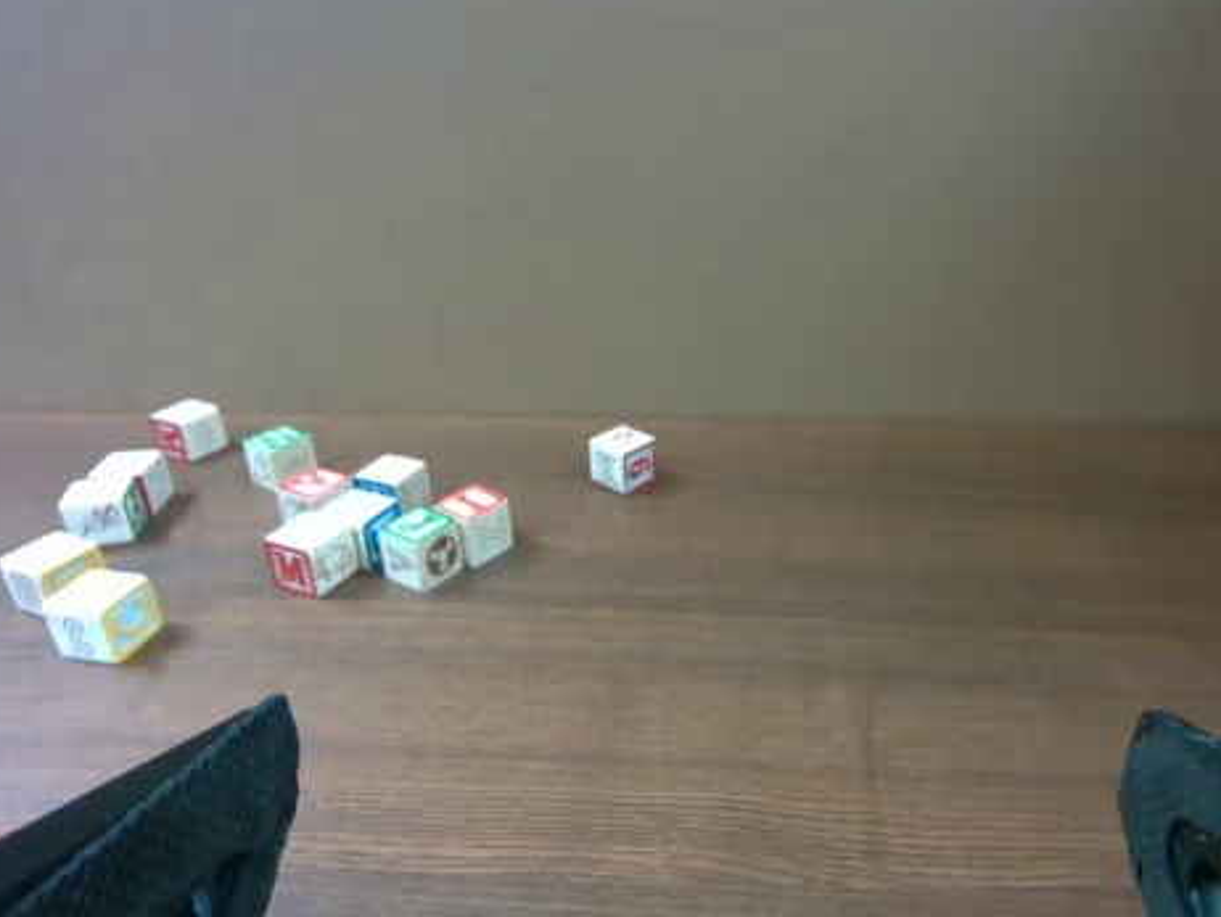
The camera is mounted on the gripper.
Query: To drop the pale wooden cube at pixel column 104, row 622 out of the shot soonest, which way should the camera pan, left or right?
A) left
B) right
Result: B
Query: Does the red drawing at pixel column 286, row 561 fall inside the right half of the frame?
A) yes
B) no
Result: B
